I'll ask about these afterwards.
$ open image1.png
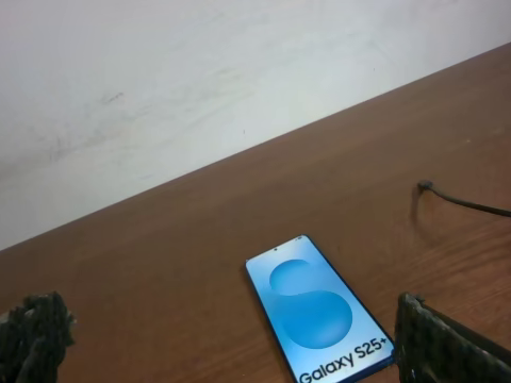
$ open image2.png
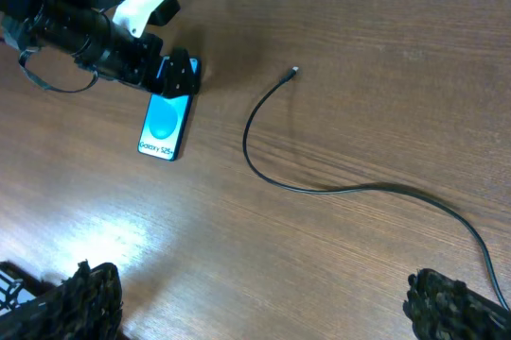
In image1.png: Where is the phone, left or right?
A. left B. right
B
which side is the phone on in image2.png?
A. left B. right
A
